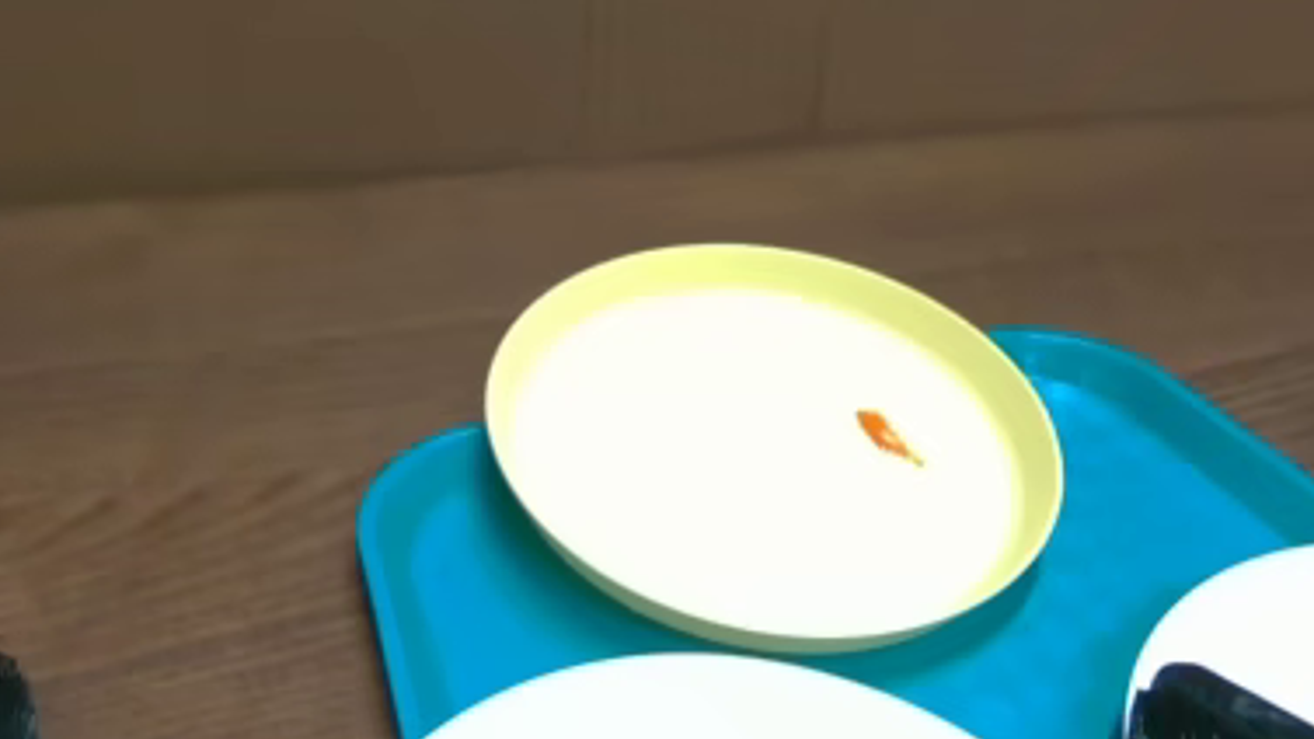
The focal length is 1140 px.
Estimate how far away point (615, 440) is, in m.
0.38
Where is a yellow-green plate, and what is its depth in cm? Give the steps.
Pixel: (775, 447)
Opposite edges: (485, 401), (1059, 497)
Apparent size = sqrt((1059 - 485)^2 + (497 - 401)^2) = 582 px
Real size ≈ 18.2 cm
Depth = focal length * real size / apparent size = 1140 * 18.2 / 582 = 35.6 cm
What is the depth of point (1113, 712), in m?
0.30
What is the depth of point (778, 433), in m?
0.39
